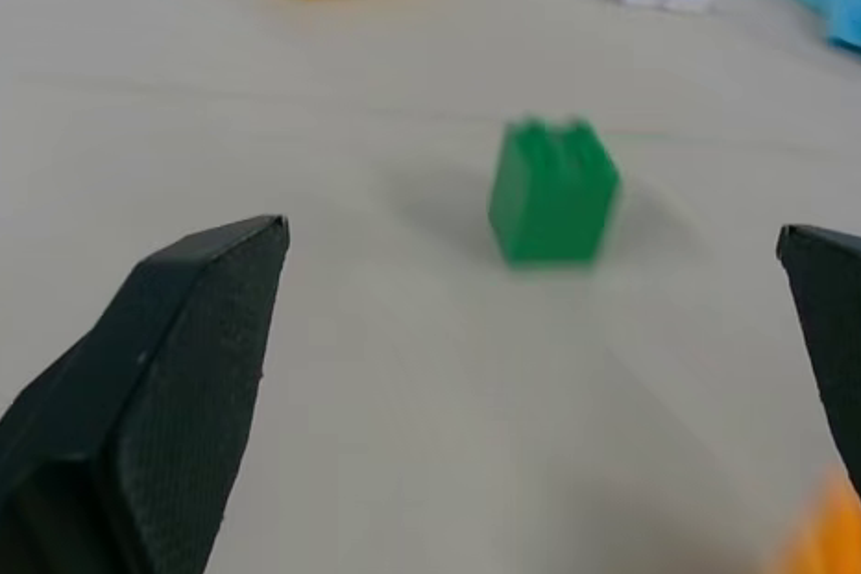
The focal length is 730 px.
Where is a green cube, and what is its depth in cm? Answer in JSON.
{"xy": [553, 191], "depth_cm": 21.9}
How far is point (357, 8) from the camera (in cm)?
37.4
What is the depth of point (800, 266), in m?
0.10
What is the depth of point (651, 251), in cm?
24.7
